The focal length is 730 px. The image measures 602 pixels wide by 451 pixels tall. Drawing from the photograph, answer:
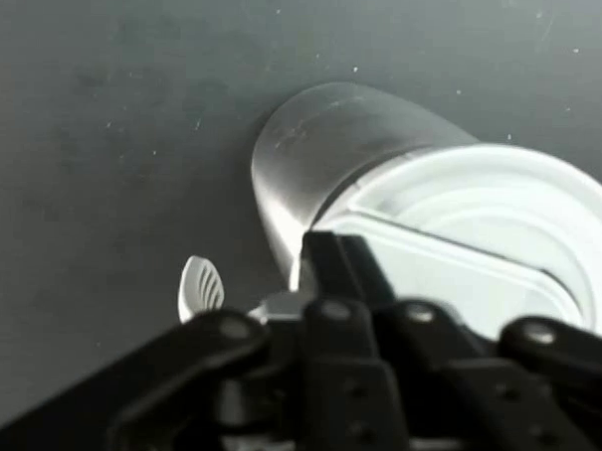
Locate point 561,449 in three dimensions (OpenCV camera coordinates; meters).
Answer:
(0.030, 0.027, 0.092)

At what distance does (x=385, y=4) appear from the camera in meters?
0.402

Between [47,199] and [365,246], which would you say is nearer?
[365,246]

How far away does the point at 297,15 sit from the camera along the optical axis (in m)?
0.398

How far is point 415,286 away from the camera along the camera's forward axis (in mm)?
181

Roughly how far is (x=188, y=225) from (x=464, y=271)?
260mm

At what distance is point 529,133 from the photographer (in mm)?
430

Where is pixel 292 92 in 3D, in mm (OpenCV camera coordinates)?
(-6, -74, 409)

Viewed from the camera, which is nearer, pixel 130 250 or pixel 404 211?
pixel 404 211

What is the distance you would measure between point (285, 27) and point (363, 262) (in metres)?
0.271

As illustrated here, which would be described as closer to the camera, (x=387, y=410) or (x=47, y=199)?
(x=387, y=410)

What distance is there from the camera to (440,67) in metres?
0.415

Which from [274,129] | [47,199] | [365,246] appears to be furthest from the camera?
[47,199]

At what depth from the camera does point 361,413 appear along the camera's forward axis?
0.313 feet

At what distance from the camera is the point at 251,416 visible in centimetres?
12.4

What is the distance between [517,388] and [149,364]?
0.170ft

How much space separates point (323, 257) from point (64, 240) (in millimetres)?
295

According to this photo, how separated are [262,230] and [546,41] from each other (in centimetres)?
18.8

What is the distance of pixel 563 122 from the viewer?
1.412ft

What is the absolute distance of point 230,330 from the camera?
119mm

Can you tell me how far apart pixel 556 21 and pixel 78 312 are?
1.040 ft

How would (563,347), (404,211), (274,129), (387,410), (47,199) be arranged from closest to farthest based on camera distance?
(387,410), (563,347), (404,211), (274,129), (47,199)

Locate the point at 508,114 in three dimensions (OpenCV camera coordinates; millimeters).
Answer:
(115, -63, 426)
